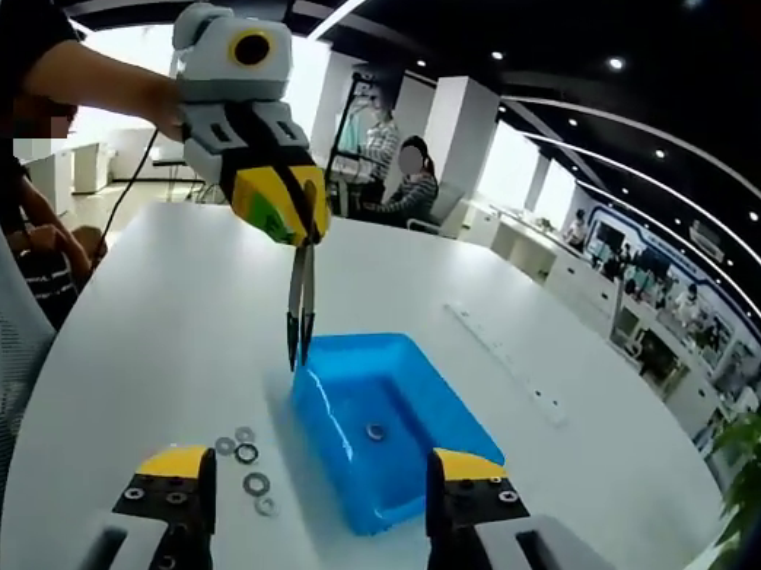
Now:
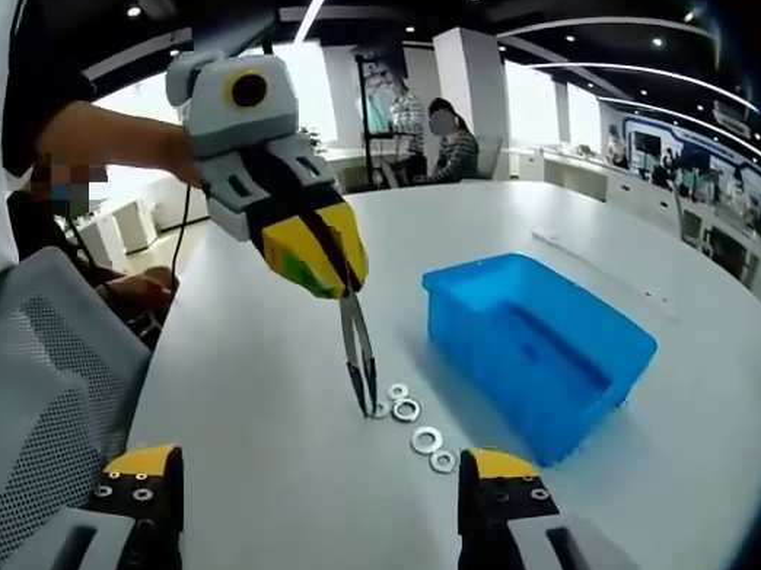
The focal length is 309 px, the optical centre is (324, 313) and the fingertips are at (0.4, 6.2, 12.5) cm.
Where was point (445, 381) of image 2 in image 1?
[290, 437]
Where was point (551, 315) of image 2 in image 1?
[416, 401]
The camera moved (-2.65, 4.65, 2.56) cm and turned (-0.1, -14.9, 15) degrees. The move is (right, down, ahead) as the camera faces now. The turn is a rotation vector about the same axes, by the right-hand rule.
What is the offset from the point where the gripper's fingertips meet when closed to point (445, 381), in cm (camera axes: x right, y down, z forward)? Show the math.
In image 1: (290, 437)
Lens distortion: too large to triangulate
Depth by eye ≈ 20.5 cm
Right of the camera ≈ 8.7 cm
Down from the camera ≈ 4.8 cm
Offset = (right, down, depth) − fingertips = (8.7, 4.8, 20.5) − (0.4, 6.2, 12.5) = (8.3, -1.4, 8.0) cm
Is that point where the fingertips would close? no
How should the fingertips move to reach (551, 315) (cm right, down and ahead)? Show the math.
In image 1: (416, 401)
Lens distortion: too large to triangulate
Depth by eye ≈ 21.9 cm
Right of the camera ≈ 20.1 cm
Down from the camera ≈ 0.2 cm
Offset = (right, down, depth) − fingertips = (20.1, 0.2, 21.9) − (0.4, 6.2, 12.5) = (19.7, -6.0, 9.4) cm
Is that point where the fingertips would close? no
